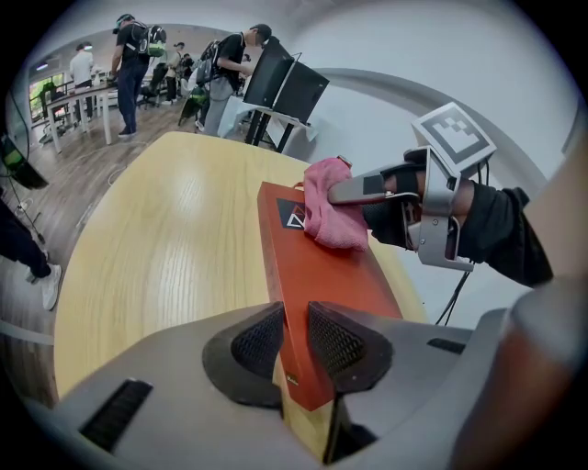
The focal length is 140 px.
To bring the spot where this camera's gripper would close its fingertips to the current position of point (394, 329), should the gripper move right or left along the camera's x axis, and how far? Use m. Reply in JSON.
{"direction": "right", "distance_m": 0.043}

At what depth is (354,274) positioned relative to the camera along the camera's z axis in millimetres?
159

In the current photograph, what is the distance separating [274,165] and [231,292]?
11.91 inches

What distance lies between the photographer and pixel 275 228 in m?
0.15

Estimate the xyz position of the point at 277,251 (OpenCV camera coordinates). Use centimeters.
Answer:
(-1.6, 1.7, 13.3)

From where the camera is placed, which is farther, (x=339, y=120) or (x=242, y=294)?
(x=339, y=120)

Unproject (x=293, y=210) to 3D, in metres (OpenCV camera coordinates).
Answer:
(-0.001, -0.030, 0.180)

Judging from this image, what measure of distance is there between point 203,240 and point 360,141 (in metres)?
1.37

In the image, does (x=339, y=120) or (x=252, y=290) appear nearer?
(x=252, y=290)

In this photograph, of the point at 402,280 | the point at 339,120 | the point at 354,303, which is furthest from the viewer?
the point at 339,120

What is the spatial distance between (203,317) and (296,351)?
8.3 centimetres

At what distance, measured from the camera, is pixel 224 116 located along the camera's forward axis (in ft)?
3.45

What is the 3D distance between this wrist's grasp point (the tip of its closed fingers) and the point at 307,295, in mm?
9

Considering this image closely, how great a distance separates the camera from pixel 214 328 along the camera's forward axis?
64 mm

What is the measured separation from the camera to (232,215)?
7.01 inches

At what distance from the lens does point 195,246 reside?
131 mm

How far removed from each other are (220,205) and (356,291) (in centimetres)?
20.8

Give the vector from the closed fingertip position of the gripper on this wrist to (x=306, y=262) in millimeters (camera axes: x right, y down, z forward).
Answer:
(4, -23, 29)

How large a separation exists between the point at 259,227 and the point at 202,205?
3.30 inches

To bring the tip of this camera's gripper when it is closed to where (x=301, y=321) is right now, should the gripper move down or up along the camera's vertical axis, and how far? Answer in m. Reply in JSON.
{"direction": "down", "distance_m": 0.019}

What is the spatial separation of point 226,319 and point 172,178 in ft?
0.72

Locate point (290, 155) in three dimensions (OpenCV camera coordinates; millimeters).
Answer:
(-57, -1187, 1938)

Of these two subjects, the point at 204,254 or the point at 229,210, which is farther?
the point at 229,210

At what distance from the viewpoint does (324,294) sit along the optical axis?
12.6 cm

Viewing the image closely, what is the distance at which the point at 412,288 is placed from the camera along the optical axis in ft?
0.91

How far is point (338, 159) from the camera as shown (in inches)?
7.45

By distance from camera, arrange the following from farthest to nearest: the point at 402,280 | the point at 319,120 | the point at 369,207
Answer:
1. the point at 319,120
2. the point at 402,280
3. the point at 369,207
